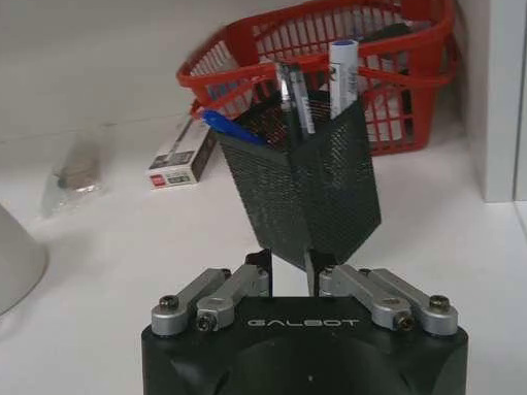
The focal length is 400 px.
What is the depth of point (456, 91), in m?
0.409
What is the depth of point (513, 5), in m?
0.218
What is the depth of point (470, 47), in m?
0.298
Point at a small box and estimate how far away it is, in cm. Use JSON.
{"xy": [178, 163], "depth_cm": 43.3}
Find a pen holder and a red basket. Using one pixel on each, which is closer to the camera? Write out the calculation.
Pen holder: at (309, 194), depth ≈ 24.4 cm
Red basket: at (229, 73), depth ≈ 34.1 cm
Depths: 24.4 < 34.1
Answer: pen holder
